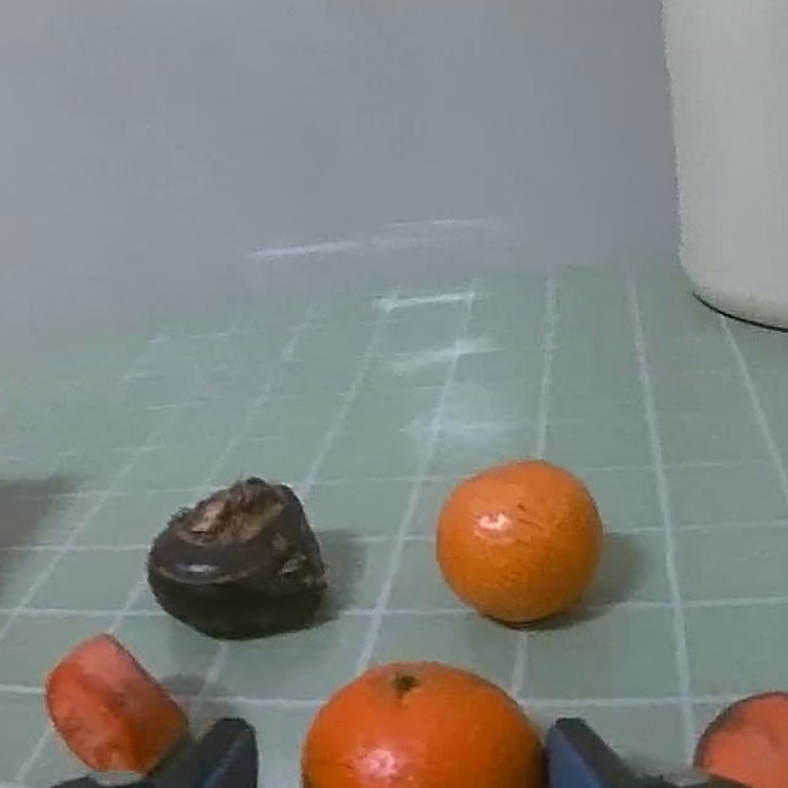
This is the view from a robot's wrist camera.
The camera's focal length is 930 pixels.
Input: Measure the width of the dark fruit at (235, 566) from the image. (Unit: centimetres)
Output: 4.3 centimetres
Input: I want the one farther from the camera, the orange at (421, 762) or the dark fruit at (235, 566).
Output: the dark fruit
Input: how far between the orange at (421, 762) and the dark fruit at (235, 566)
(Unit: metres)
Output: 0.093 metres
